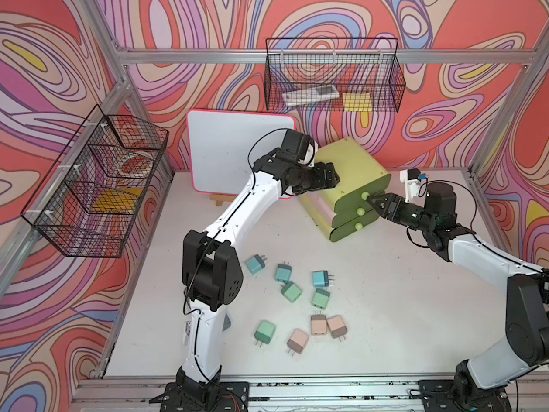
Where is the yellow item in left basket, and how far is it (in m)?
(108, 201), 0.732 m
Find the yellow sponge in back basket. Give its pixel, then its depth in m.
(352, 99), 0.920 m
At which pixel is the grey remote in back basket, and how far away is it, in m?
(327, 90), 0.897 m
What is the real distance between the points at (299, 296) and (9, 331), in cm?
61.8
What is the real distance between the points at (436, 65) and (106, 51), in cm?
93.8
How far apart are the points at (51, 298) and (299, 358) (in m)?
0.582
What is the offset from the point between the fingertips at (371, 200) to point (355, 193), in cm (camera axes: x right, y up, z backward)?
-4.6, 1.9, 1.0
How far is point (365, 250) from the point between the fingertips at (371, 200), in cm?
21.1
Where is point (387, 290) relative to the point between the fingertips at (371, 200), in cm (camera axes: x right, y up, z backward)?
5.5, -25.8, -4.2
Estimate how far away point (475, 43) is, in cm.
91.4
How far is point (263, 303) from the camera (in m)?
0.913
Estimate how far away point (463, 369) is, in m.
0.676
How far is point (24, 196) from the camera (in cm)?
62.3
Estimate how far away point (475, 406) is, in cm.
68.6
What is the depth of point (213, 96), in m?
1.027
